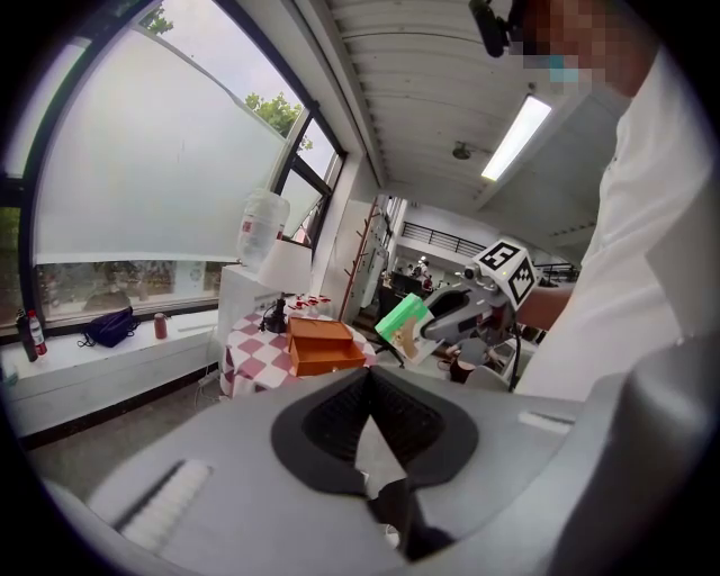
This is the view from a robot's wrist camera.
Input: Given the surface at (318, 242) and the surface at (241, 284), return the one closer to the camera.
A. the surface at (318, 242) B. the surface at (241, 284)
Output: B. the surface at (241, 284)
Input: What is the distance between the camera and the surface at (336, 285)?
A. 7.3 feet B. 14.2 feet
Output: A. 7.3 feet
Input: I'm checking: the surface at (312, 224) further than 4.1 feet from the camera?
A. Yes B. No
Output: A. Yes
